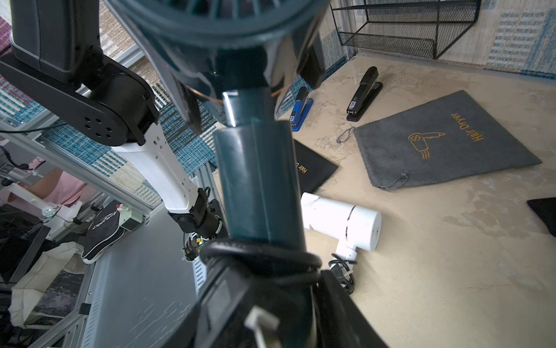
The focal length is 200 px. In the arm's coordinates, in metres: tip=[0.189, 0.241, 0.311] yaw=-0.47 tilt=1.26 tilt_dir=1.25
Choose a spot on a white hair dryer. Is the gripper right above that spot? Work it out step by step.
White hair dryer: at (346, 224)
Going straight down, the gripper lands at: (361, 344)
Offset right in the picture ~ 0.025 m (measured parallel to the ground, though from here the point appears left of the landing spot)
Offset up in the picture ~ 0.150 m
Picture right, in the arm's axes = (cos(yaw), sin(yaw)) = (cos(-0.47), sin(-0.47)) = (0.892, -0.453)
Picture up, in the arm's axes = (-sin(yaw), cos(yaw)) = (0.453, 0.892)
Move = offset right * picture right + offset up * picture up = 0.025 * (0.892, -0.453) + 0.150 * (0.453, 0.892) = (0.090, 0.122) m
Target = tip + move = (0.189, 0.241) + (0.090, 0.122) = (0.279, 0.363) m
Length of the move = sqrt(0.090**2 + 0.122**2) = 0.152 m
Lined up (within 0.02 m)? 0.152 >= 0.02, so no
